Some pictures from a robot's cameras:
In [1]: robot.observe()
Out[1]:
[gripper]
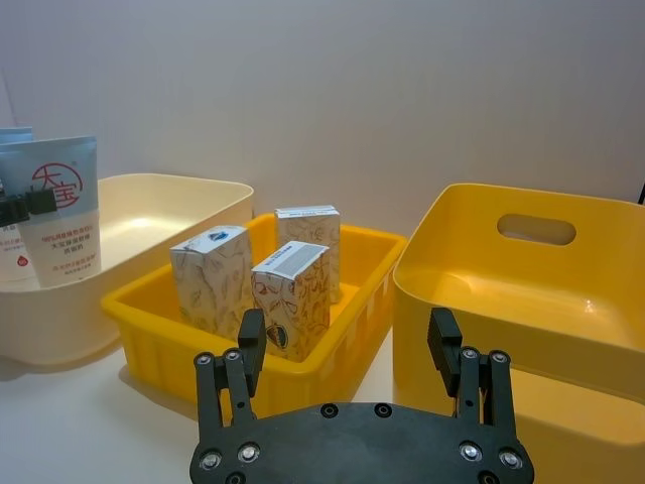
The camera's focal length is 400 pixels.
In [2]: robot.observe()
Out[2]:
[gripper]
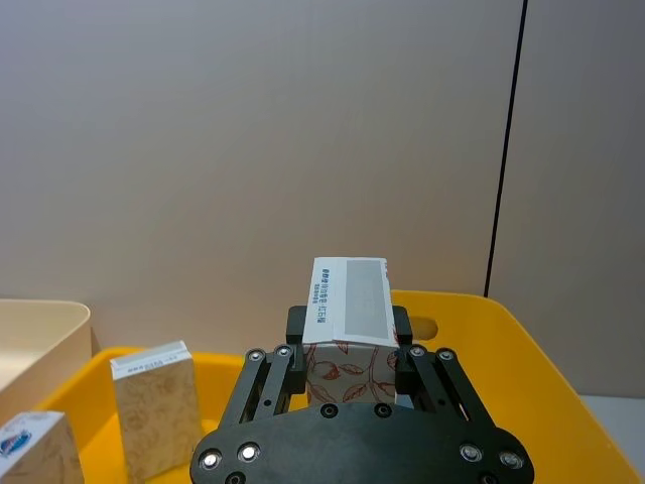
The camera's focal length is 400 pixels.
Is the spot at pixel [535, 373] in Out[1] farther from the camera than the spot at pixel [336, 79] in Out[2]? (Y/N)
N

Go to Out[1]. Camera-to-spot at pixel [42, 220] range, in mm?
330

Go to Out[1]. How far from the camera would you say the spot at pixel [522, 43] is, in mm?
392

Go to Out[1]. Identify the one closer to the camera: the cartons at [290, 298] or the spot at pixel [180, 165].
cartons at [290, 298]

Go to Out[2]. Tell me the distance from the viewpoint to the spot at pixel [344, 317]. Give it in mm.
157

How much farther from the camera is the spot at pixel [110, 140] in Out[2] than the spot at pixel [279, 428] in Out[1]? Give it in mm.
307

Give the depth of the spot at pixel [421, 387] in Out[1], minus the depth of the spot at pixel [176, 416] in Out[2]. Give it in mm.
-94

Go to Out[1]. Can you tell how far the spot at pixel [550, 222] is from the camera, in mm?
435

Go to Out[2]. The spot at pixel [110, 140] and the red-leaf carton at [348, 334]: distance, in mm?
386

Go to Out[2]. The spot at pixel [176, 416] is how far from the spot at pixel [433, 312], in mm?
276

